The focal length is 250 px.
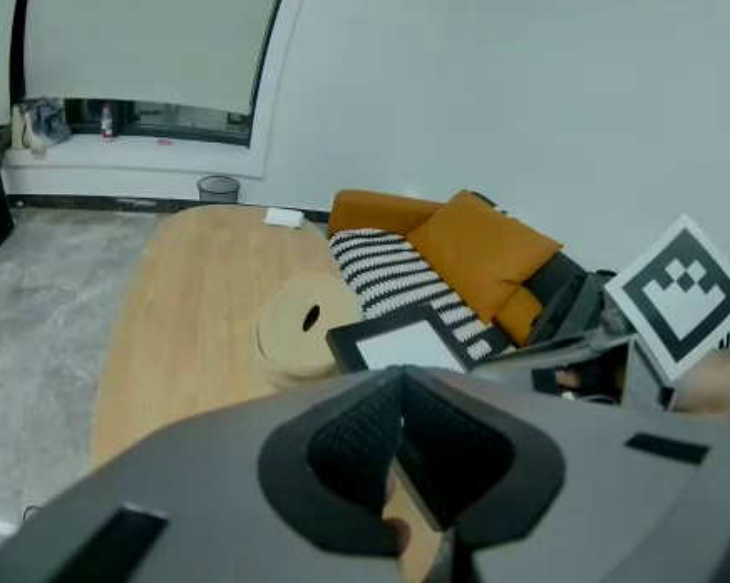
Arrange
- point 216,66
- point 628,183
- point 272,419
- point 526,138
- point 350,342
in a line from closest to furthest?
point 272,419 < point 350,342 < point 628,183 < point 526,138 < point 216,66

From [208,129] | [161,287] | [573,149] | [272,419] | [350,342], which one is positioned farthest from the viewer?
[208,129]

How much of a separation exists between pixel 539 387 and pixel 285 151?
1.576m

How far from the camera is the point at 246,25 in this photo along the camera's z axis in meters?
0.846

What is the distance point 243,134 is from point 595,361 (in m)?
1.928

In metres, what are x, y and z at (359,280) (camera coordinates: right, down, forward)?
(-0.020, -0.035, 0.829)

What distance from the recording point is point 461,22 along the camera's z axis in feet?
3.045

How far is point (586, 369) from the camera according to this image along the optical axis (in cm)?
12.0

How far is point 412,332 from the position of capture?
0.214 m

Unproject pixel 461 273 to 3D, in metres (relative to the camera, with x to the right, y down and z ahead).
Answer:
(0.342, -0.056, 0.860)

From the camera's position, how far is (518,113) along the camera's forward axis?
823mm

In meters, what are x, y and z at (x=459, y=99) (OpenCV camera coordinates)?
(0.518, -1.068, 1.094)

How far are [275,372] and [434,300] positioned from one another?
22.70 inches

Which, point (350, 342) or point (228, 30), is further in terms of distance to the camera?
point (228, 30)

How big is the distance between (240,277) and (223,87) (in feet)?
4.194

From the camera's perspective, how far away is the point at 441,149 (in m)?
1.277

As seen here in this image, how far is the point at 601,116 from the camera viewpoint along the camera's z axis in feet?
1.755

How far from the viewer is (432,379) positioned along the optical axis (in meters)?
0.099

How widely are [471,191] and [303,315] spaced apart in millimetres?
962

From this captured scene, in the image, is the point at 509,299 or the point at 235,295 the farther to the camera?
the point at 509,299

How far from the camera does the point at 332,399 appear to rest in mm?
88

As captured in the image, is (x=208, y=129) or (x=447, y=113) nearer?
(x=447, y=113)

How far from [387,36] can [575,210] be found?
1.346m
